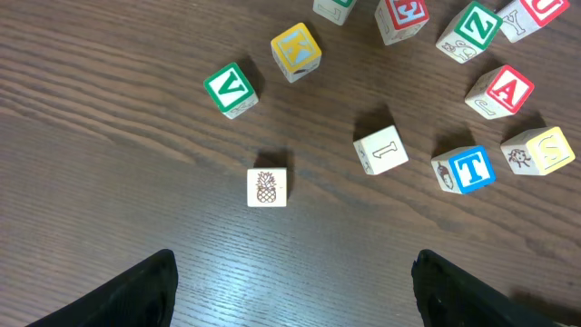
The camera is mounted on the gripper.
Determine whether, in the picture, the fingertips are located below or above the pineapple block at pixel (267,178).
The fingertips appear below the pineapple block at pixel (267,178) in the picture.
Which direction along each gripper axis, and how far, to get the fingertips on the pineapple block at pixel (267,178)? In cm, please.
Using the gripper's own axes, the move from the fingertips to the pineapple block at pixel (267,178) is 1.9 centimeters left, 3.8 centimeters down and 12.9 centimeters forward.
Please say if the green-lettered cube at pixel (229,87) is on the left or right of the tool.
Left for the green-lettered cube at pixel (229,87).
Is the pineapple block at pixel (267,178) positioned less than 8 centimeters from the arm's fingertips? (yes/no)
No
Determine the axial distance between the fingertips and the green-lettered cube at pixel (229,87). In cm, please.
16.0 centimeters in the pointing direction.
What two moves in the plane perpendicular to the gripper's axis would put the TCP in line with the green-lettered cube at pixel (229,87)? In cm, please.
Move the gripper 4.9 centimeters left and 2.5 centimeters up.
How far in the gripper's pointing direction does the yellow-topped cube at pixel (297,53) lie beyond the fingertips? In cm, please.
Still 17.2 centimeters.
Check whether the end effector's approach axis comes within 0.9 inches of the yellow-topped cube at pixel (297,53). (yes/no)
No
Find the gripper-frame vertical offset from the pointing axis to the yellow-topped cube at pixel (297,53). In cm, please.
The TCP, moving up or down in gripper coordinates to center on the yellow-topped cube at pixel (297,53), needs to go 4.9 centimeters up.
